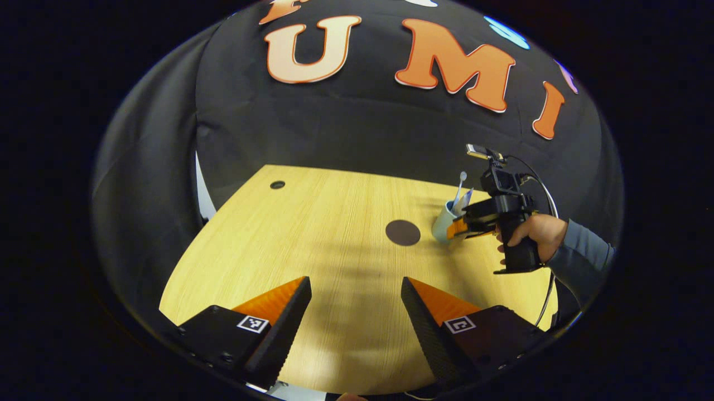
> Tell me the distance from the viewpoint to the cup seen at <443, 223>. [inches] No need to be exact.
About 15in.
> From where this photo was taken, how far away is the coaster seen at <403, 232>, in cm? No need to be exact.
About 42cm.
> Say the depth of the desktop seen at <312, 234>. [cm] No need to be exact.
About 39cm.
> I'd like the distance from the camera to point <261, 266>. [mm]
About 300mm.
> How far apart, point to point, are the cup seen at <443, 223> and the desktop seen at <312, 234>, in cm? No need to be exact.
About 31cm.
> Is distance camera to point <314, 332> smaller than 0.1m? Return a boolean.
False
